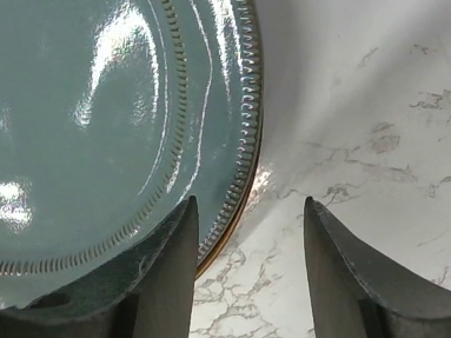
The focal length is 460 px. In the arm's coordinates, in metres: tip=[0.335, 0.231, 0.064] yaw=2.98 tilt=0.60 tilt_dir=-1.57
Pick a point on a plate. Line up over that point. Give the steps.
Plate: pixel (72, 70)
Where the gripper would land: (264, 164)
Error right in the image: about -0.074 m
Error up in the image: about 0.042 m
Image right, in the arm's axes = (cos(yaw), sin(yaw)) = (cos(2.98), sin(2.98)) = (-0.987, 0.161)
Image up, in the arm's axes = (-sin(yaw), cos(yaw)) = (-0.161, -0.987)
Move = error right * image right + error up * image up = -0.074 * (-0.987, 0.161) + 0.042 * (-0.161, -0.987) = (0.066, -0.053) m
New position = tip + move = (0.335, 0.231) + (0.066, -0.053) = (0.401, 0.178) m
Distance to move = sqrt(0.066^2 + (-0.053)^2) = 0.085 m
Lined up before the move (within 0.02 m)? 0.085 >= 0.02, so no
